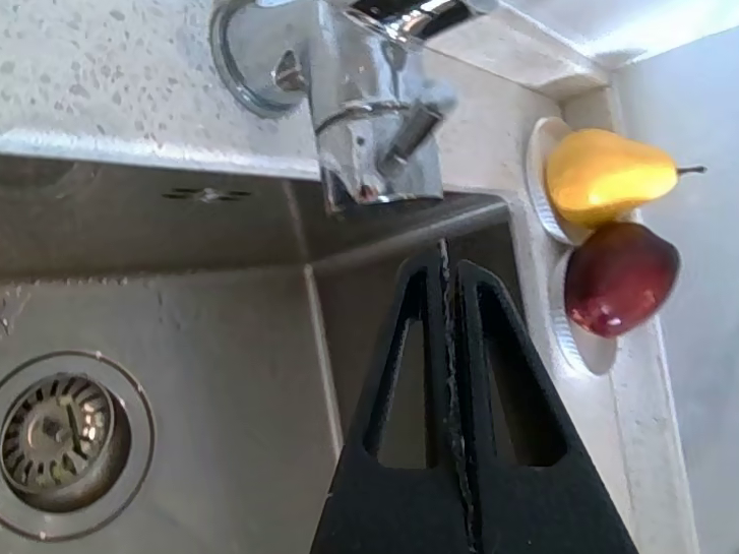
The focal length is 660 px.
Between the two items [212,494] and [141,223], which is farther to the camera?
[212,494]

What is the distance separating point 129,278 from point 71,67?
0.259m

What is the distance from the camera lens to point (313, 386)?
59.3 centimetres

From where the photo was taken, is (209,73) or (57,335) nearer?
(209,73)

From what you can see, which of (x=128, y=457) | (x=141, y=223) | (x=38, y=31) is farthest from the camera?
(x=128, y=457)

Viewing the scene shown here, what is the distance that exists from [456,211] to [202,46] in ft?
0.868

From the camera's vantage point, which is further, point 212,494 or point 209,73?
point 212,494

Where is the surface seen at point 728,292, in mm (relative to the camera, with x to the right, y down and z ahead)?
(279, 12, 506)

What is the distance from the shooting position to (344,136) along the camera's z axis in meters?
0.245

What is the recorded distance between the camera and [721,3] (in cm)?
45.5

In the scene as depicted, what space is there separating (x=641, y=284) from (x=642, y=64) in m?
0.199

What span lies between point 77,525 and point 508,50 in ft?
1.389

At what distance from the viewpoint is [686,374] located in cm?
52.7

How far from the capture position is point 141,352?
1.538 feet

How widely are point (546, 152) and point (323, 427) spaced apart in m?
0.305

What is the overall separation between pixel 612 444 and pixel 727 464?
88mm

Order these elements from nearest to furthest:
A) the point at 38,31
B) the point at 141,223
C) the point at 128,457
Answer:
the point at 38,31 → the point at 141,223 → the point at 128,457

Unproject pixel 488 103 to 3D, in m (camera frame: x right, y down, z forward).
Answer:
(0.086, -0.125, 0.477)

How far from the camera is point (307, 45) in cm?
25.4

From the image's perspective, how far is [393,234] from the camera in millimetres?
533

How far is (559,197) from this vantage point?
49.6 centimetres

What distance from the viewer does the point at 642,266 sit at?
0.462 metres

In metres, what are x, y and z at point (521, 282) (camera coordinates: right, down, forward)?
(0.113, 0.004, 0.487)
